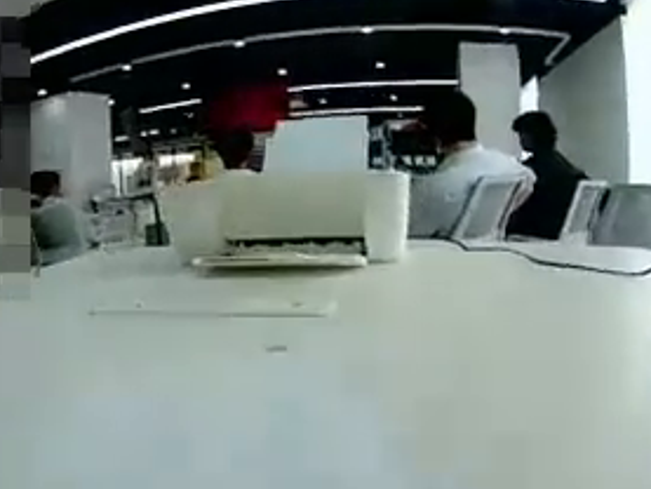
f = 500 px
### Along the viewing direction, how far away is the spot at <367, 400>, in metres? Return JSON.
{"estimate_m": 0.298}

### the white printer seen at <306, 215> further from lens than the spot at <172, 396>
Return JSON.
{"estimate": true}

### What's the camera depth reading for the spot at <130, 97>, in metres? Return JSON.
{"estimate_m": 5.695}

